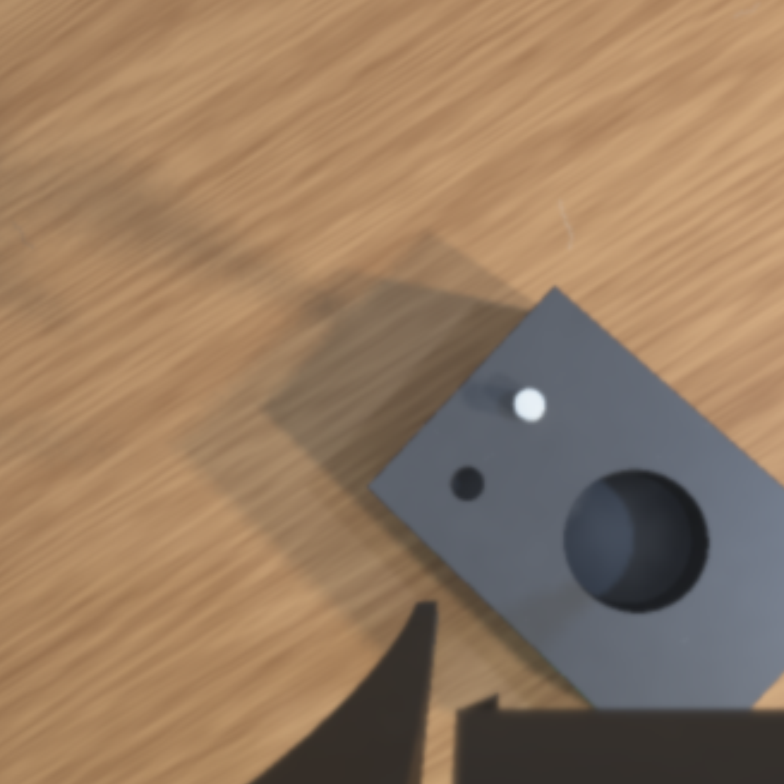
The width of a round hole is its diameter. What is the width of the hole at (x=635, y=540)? approx. 0.04 m
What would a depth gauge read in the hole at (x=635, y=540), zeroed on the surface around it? approx. 0.03 m
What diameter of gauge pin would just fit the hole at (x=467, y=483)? approx. 0.01 m
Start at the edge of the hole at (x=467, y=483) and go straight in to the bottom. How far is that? approx. 0.01 m
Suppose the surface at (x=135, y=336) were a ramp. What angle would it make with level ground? approx. 0°
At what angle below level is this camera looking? approx. 77°
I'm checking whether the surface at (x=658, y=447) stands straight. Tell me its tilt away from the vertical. approx. 90°
